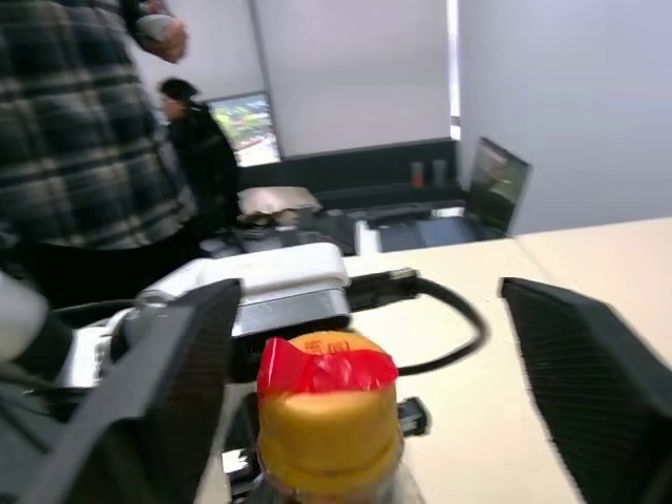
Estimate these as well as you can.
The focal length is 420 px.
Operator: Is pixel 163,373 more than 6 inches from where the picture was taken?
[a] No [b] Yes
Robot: a
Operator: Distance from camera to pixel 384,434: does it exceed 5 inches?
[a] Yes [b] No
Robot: b
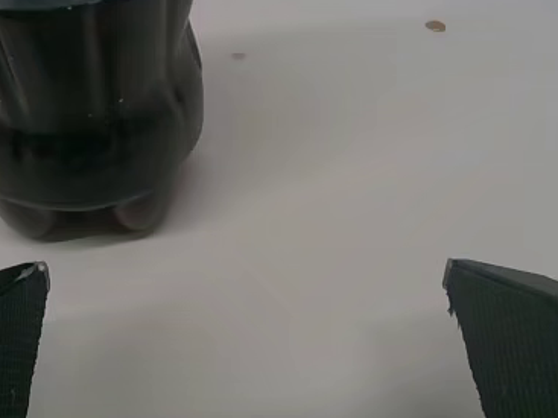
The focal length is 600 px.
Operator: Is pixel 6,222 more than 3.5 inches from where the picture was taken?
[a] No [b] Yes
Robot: b
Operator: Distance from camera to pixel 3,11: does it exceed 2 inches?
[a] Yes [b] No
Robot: a
